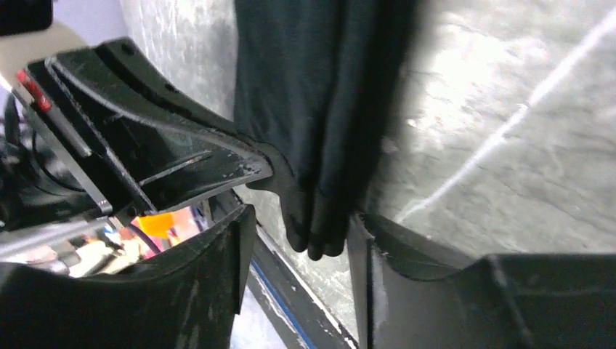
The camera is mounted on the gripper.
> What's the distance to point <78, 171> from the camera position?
Depth: 173 millimetres.
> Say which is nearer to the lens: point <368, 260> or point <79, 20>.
Point <368, 260>, by the look of it.
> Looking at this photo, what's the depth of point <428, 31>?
It's about 94 millimetres away.
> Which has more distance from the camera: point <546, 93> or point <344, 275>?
Looks like point <344, 275>.
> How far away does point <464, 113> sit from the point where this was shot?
Approximately 93 millimetres.
